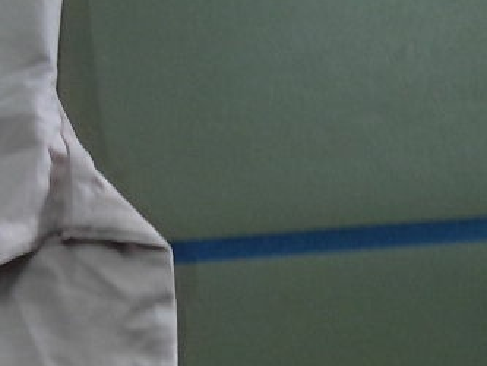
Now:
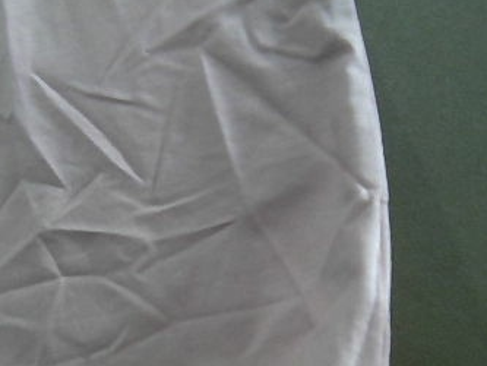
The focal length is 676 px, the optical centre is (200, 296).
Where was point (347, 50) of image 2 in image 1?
out of view
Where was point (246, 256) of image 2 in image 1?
out of view
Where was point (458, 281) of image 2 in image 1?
out of view
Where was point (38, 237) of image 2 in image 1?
out of view
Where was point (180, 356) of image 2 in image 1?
out of view
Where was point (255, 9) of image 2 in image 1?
out of view
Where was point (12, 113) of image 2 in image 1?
out of view
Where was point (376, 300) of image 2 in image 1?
out of view
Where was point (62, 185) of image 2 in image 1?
out of view
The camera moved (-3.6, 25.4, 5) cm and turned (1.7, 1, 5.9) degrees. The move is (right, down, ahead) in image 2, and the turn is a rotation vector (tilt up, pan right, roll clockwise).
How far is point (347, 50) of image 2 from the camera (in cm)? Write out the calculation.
In image 1: out of view, so can't triangulate
Depth ~ 21.0 cm
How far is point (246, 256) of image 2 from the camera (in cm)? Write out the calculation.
In image 1: out of view, so can't triangulate
Depth ~ 20.6 cm
